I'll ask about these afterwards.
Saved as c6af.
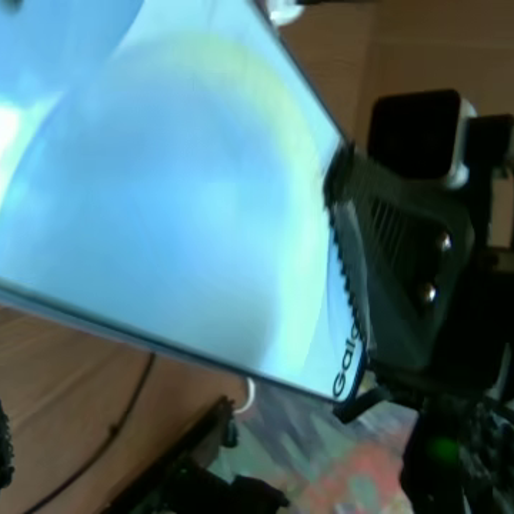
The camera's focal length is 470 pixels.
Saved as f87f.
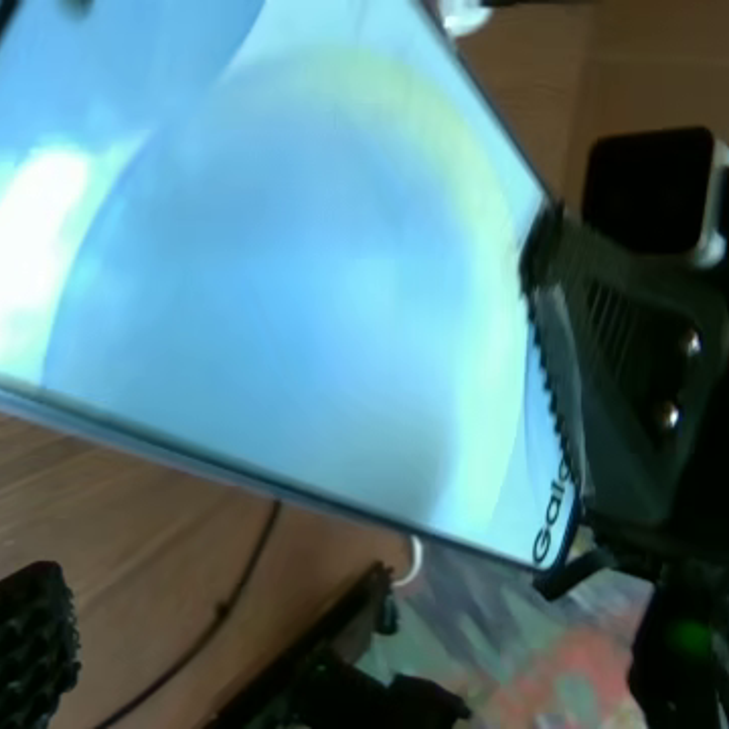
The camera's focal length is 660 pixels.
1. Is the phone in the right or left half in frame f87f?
left
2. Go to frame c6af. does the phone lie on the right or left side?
left
